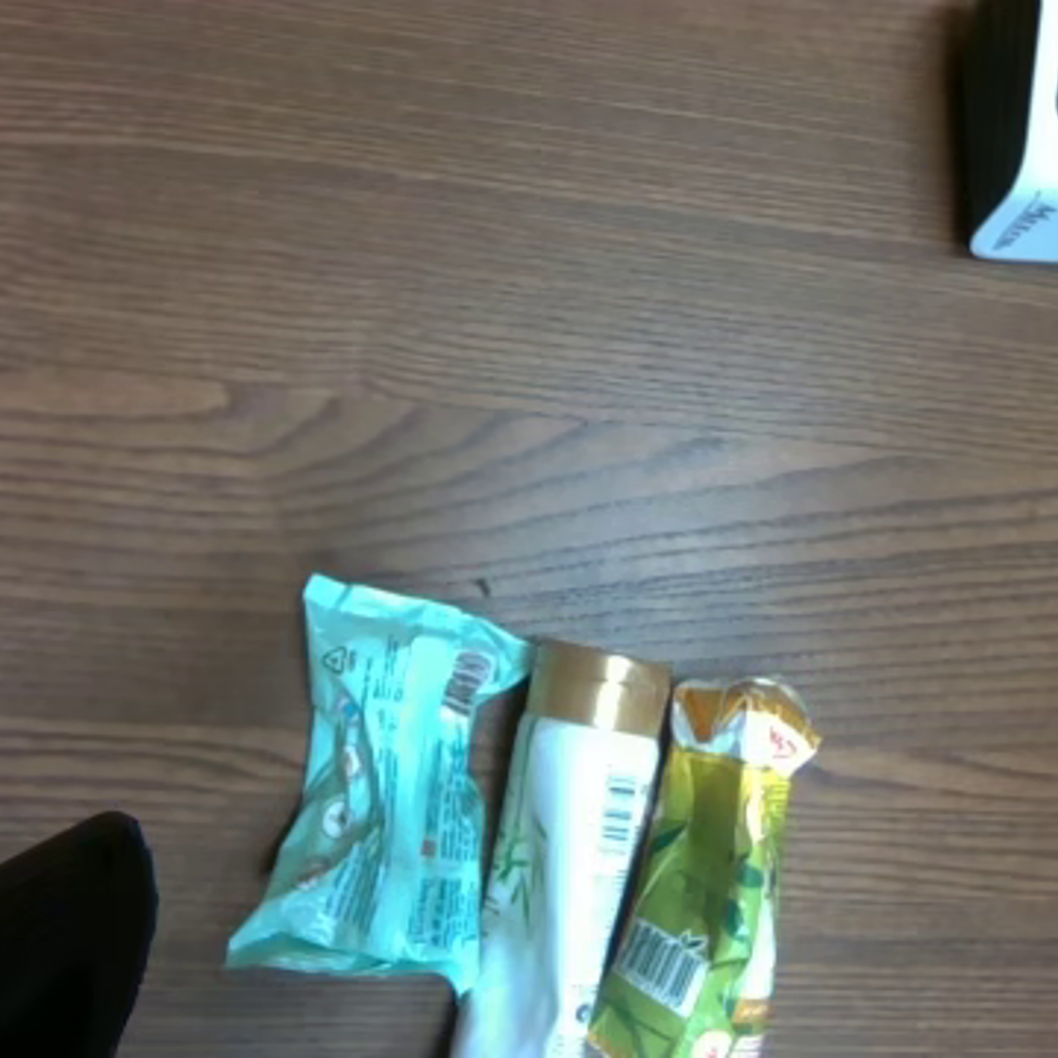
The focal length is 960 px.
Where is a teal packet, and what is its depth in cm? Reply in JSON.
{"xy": [371, 900], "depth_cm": 30.4}
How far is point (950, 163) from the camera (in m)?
0.41
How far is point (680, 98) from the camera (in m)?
0.39
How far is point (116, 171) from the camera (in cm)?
34.4
